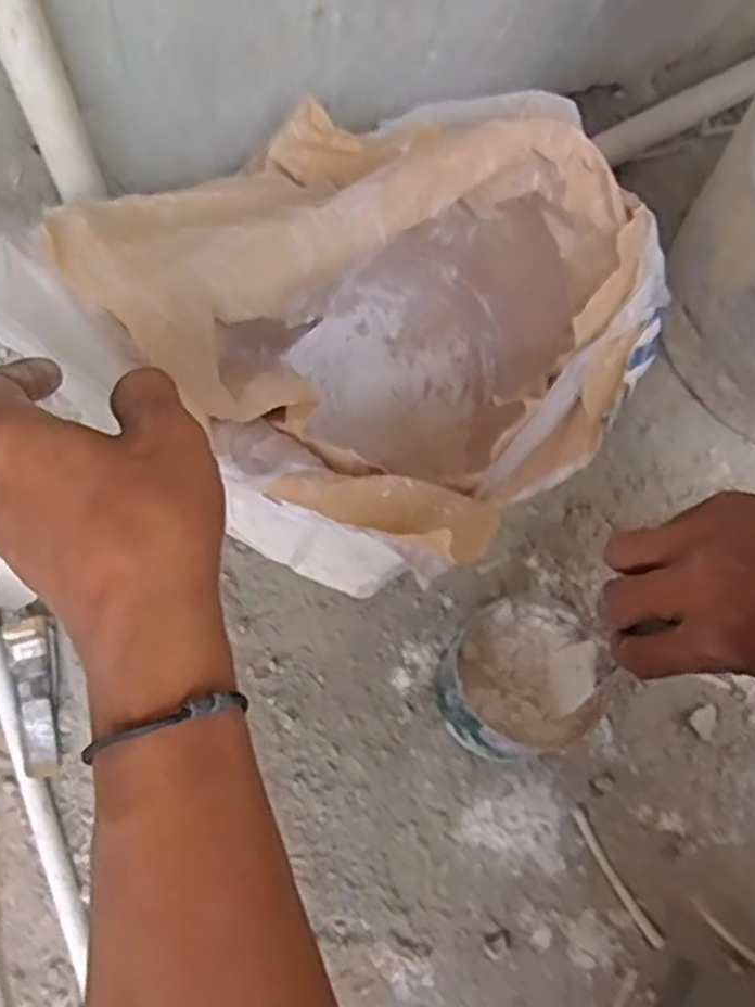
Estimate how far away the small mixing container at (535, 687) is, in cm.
58.8
